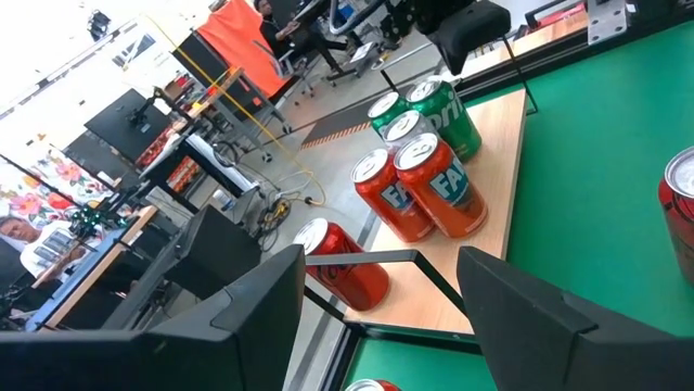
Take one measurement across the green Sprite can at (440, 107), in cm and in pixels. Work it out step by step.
True span ~ 12.6 cm
Endpoints: (419, 84), (478, 147)
Apparent span = sqrt((478 - 419)**2 + (147 - 84)**2) = 86 px
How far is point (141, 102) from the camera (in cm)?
302.2
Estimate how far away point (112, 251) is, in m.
2.221
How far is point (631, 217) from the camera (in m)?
0.360
